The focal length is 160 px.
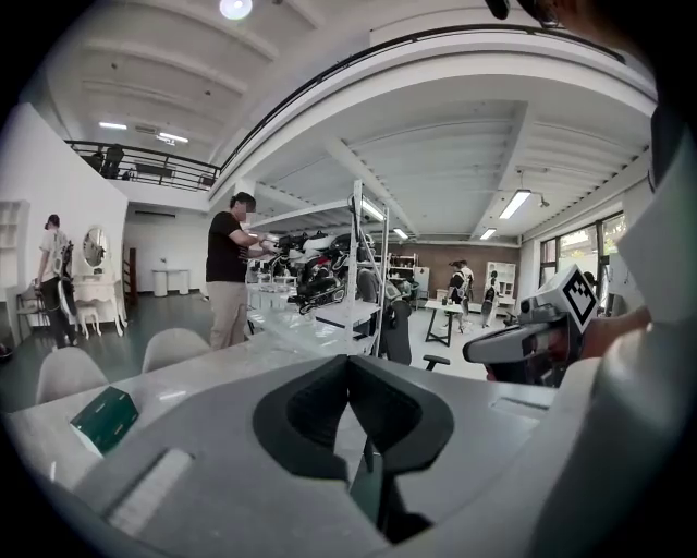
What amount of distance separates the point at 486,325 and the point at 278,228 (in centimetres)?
548.6

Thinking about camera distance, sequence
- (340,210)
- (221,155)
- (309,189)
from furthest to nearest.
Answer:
(221,155) → (309,189) → (340,210)

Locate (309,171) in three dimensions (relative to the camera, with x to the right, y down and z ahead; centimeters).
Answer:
(-64.0, -178.0, 249.3)

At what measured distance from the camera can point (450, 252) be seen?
4858 millimetres

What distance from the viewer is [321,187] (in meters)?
3.096

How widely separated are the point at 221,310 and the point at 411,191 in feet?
11.431

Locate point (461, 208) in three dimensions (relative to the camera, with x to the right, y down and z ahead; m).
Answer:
(2.614, -1.548, 3.184)

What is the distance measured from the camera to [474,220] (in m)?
3.706

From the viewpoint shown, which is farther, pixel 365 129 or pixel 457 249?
pixel 457 249

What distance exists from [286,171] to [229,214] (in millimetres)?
1733

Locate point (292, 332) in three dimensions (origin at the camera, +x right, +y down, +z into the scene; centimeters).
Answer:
(-62.0, 64.4, 174.8)

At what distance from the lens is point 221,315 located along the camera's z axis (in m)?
1.212

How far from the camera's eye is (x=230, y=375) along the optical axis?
0.453m

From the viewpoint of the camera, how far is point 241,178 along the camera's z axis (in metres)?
2.102

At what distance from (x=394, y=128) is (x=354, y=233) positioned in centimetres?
150.4

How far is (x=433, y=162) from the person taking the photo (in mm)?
1916

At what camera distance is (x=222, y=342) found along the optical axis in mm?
1222

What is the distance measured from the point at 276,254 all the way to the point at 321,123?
1359 mm

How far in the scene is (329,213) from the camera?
1375 millimetres

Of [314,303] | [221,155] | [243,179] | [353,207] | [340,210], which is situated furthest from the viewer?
[221,155]

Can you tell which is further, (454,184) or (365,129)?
(454,184)

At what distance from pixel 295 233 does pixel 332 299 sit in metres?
1.408

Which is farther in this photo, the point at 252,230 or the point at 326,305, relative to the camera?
the point at 252,230
